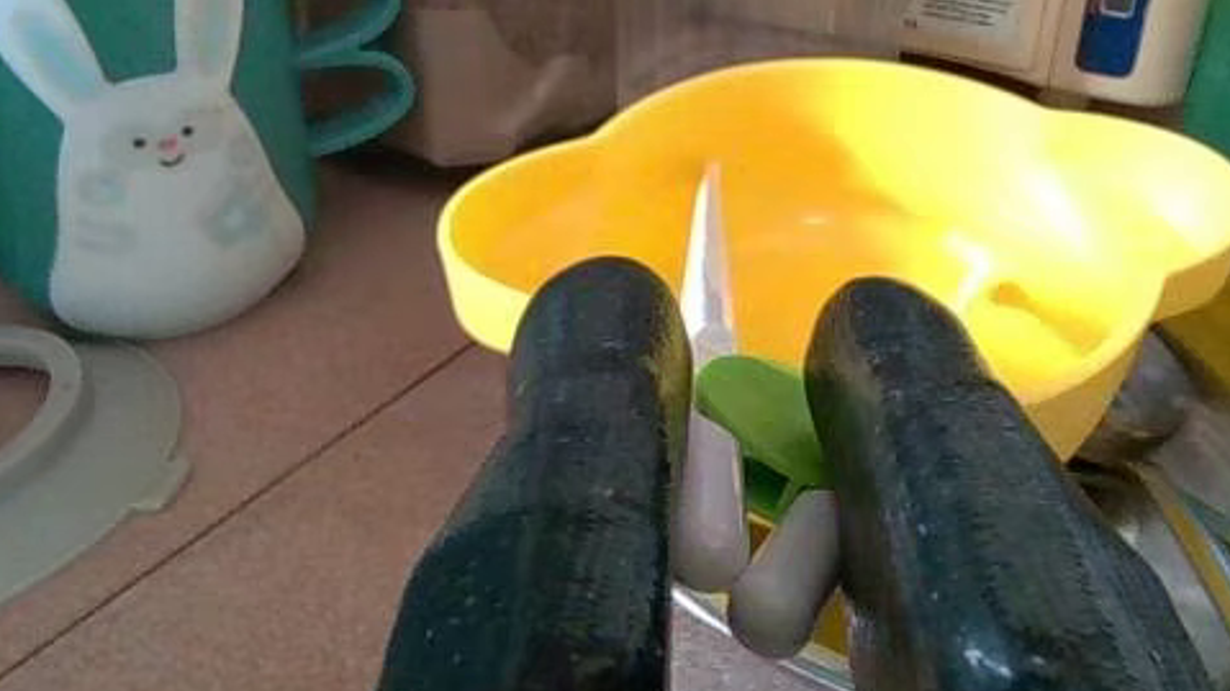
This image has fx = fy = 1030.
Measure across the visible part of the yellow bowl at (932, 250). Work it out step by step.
Physical size ≈ 13.5 cm
Opposite edges: (497, 168), (1203, 302)
Size in the image = √((1203 − 497)² + (302 − 168)²) = 719 px
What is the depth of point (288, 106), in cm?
24.3
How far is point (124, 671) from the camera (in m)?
0.171
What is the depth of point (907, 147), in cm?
24.0
